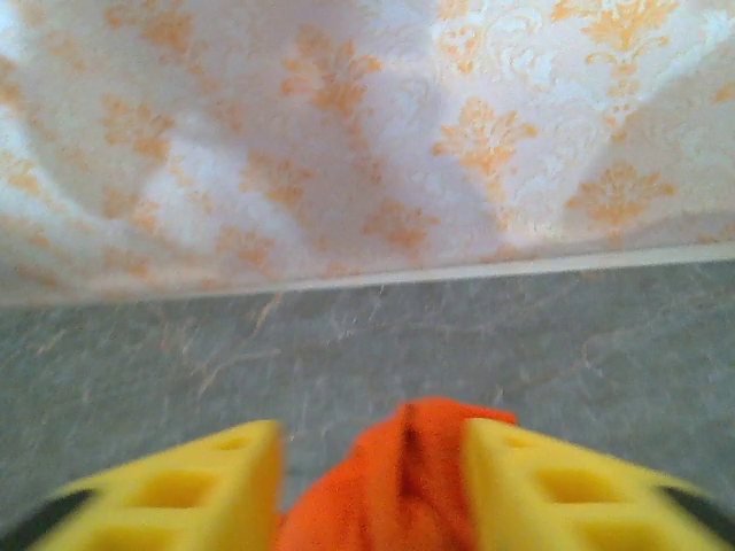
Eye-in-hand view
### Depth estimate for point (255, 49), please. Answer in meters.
~0.23 meters.

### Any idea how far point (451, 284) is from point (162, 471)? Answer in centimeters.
~27 centimeters.

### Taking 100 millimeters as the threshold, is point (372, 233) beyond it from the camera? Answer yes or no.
Yes.

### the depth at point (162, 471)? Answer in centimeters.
~7 centimeters.

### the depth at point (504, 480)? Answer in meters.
~0.07 meters.

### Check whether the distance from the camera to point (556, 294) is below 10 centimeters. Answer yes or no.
No.

